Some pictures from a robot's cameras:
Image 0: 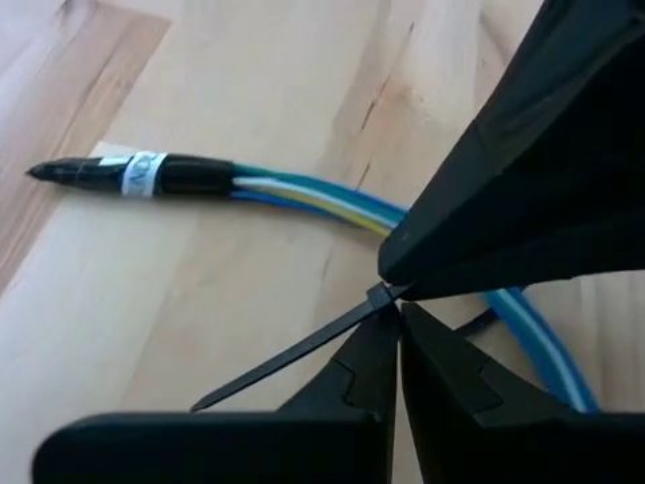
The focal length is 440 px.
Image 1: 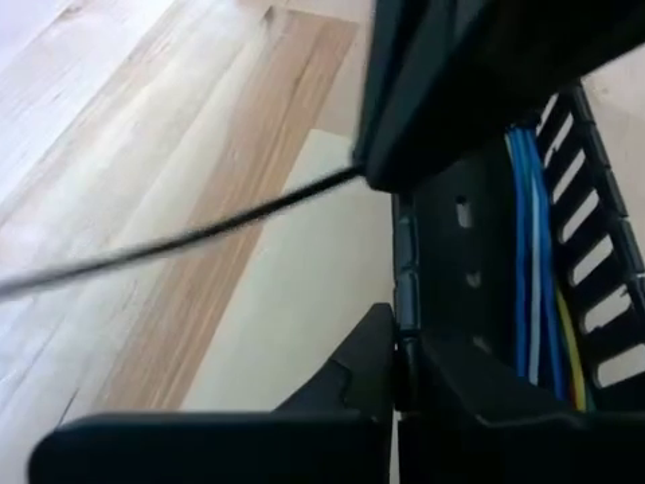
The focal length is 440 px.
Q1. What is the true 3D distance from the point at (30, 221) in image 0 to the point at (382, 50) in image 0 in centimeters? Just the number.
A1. 16.6

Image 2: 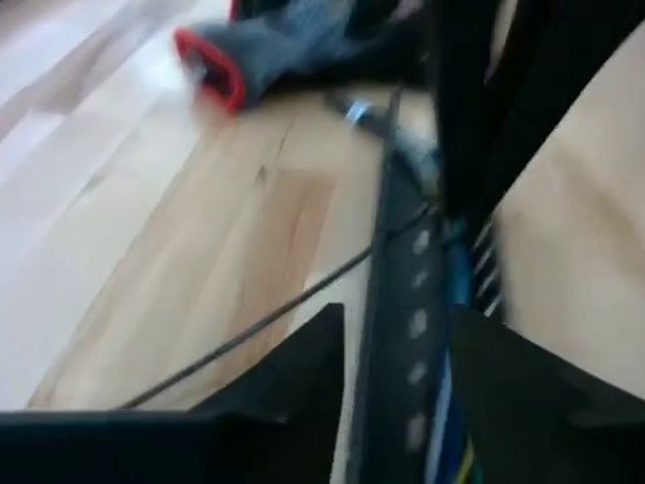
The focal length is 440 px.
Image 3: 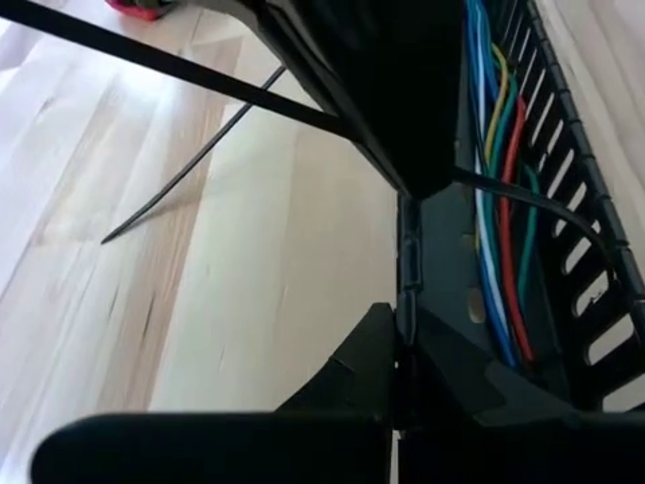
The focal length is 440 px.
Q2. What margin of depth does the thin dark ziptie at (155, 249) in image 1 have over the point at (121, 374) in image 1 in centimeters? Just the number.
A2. 2.1

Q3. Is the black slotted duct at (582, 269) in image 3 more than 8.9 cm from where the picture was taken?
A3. Yep.

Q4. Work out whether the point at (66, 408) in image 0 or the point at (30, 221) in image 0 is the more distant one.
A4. point at (30, 221) in image 0

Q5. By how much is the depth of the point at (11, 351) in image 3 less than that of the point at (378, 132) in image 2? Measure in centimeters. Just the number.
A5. 9.7

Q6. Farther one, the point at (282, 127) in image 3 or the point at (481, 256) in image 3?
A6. point at (282, 127) in image 3

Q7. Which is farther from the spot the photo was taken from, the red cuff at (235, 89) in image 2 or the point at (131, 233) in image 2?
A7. red cuff at (235, 89) in image 2

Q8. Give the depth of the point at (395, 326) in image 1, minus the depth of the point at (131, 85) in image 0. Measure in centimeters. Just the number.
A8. -9.9

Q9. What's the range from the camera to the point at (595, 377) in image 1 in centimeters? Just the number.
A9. 12.0

